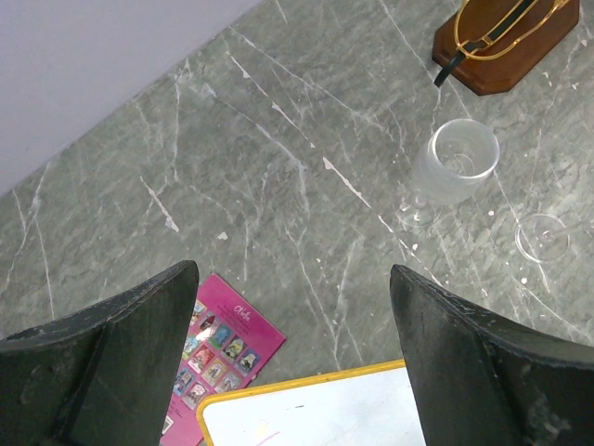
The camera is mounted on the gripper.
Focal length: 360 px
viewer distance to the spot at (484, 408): 7.4 centimetres.
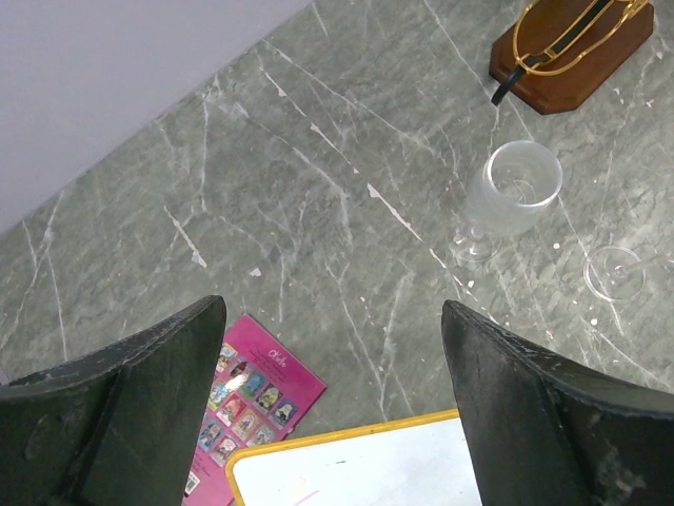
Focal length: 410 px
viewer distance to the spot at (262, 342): 48.7 centimetres.
